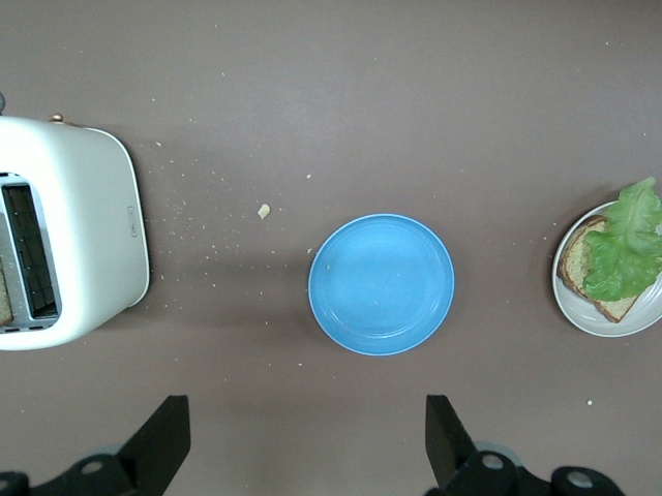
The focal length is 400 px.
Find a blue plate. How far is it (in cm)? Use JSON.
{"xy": [383, 278], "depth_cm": 55.9}
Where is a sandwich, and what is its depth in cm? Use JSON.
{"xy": [610, 262], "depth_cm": 54.3}
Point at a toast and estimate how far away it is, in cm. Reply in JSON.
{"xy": [573, 273], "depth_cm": 55.7}
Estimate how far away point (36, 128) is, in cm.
36.1
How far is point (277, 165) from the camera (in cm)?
52.6
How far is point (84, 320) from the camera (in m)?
0.394
